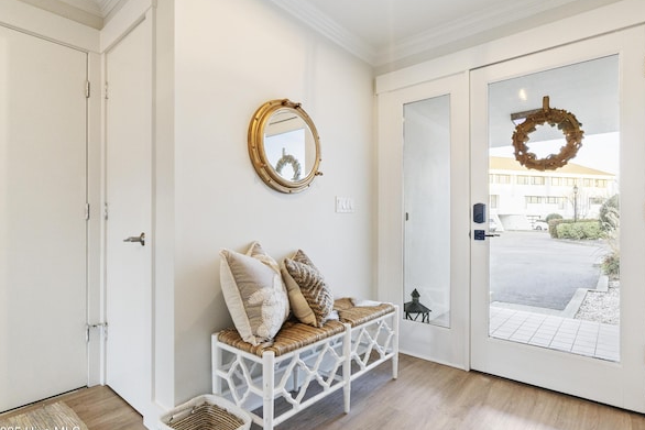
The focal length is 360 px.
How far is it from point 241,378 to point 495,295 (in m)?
1.68

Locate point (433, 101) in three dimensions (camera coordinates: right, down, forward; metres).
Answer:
(0.82, -0.84, 2.66)

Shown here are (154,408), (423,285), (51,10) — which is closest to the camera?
(154,408)

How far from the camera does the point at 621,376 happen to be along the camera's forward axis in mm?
1906

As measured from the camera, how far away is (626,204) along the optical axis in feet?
6.26

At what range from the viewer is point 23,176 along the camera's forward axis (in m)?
2.04

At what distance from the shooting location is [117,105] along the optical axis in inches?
85.8

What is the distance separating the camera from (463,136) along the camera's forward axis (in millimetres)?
2487

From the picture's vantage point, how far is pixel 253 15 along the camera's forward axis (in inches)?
81.0

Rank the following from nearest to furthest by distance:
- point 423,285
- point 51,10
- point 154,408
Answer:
point 154,408, point 51,10, point 423,285

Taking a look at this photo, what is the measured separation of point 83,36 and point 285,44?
3.99ft

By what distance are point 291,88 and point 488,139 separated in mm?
1341

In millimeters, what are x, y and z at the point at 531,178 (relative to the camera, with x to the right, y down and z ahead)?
(1344, -234, 2285)

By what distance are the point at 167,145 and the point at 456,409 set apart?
2051mm

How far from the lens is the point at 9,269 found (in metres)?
2.00

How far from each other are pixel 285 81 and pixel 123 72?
919mm

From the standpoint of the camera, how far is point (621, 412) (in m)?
1.88

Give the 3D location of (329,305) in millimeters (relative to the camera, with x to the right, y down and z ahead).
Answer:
(41, 492, 1964)

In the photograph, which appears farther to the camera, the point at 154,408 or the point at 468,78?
the point at 468,78

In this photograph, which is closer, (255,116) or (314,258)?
(255,116)

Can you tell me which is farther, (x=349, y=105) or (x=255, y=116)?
(x=349, y=105)

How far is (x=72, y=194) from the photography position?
222 cm

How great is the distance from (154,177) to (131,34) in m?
0.87
